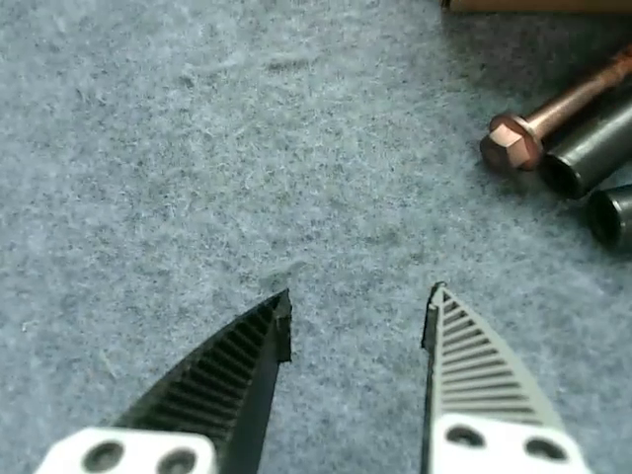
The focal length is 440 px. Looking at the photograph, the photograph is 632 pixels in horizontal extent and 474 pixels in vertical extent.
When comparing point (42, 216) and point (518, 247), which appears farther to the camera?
point (42, 216)

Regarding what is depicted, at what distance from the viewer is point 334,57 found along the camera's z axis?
0.534 ft

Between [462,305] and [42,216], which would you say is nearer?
[462,305]

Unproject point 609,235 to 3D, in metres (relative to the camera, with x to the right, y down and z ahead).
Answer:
(0.089, 0.000, 0.135)

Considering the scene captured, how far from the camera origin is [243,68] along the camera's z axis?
0.550ft

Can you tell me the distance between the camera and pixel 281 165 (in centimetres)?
15.9

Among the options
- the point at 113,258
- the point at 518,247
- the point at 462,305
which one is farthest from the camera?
the point at 113,258

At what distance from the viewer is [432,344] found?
10.8 centimetres

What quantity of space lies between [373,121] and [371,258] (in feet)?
0.16

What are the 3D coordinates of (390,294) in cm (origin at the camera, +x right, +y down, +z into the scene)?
(2.5, 1.9, 14.7)

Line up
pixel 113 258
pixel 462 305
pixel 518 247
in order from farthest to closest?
pixel 113 258 > pixel 518 247 > pixel 462 305

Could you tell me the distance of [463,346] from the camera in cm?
10.2

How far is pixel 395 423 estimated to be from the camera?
141mm

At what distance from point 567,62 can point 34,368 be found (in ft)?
0.70

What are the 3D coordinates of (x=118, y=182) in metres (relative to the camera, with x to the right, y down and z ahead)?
(-0.074, -0.021, 0.168)

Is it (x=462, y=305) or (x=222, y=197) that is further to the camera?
(x=222, y=197)

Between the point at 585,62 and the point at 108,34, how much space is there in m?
0.18

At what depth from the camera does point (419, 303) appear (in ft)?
0.48

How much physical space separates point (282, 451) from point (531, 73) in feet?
0.49

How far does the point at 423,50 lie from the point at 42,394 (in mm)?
183

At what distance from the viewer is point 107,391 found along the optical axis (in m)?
0.16

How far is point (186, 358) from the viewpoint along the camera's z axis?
0.10 meters

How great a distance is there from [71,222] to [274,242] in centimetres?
7.9
